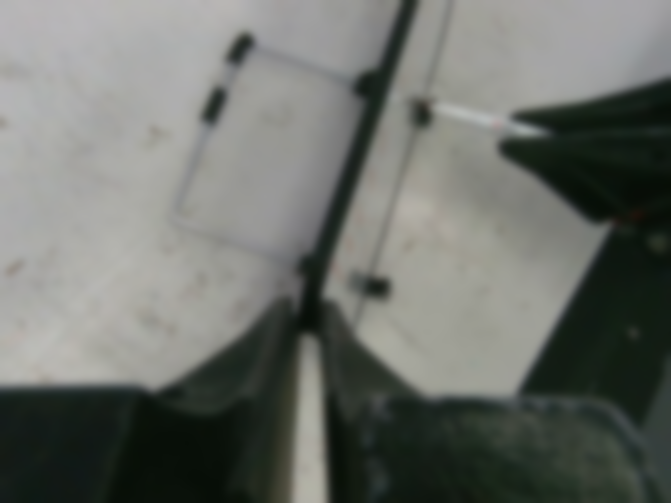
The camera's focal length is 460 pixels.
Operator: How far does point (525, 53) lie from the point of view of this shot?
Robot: 0.461 m.
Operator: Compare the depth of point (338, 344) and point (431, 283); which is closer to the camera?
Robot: Point (338, 344).
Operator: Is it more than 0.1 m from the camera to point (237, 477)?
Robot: Nope.
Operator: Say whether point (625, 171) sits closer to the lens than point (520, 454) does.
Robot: Nope.
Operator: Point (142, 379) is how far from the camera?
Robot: 0.285 m.
